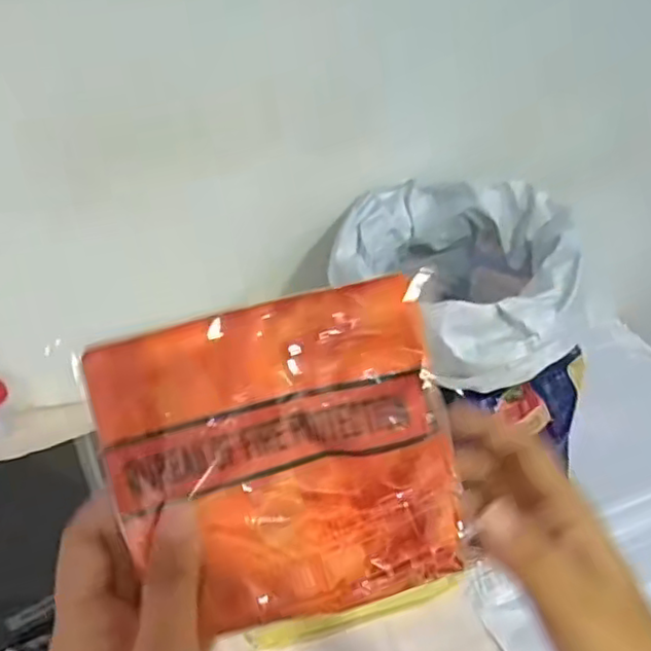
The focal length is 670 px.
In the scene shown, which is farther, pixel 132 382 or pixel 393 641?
pixel 393 641

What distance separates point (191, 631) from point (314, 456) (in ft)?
0.239

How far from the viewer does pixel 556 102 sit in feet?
4.572

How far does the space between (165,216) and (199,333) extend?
0.565 m

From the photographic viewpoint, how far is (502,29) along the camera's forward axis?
1402 millimetres

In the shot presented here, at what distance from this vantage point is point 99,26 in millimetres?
739

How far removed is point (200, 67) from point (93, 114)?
12.5cm

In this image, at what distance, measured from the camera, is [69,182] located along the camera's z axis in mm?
767

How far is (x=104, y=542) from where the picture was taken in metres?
0.241

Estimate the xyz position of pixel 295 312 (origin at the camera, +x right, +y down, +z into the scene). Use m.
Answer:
(-0.011, -0.004, 0.249)

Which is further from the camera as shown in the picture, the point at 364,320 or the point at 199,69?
the point at 199,69

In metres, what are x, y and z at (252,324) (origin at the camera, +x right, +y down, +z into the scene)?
(-0.027, 0.000, 0.250)

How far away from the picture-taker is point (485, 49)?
4.710 feet

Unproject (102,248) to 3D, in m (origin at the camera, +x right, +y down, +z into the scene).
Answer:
(-0.249, -0.084, 0.782)

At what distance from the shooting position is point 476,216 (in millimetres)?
867

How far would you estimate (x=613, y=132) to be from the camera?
1.326m

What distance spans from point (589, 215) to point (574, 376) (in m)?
0.752

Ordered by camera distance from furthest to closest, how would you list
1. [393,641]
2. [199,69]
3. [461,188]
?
[461,188]
[199,69]
[393,641]

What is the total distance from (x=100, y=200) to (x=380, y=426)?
0.621m

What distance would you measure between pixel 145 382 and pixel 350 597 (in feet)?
0.365

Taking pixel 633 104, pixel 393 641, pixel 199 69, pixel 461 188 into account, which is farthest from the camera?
pixel 633 104

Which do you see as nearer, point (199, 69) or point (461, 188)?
point (199, 69)

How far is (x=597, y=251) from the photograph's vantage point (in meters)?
1.450
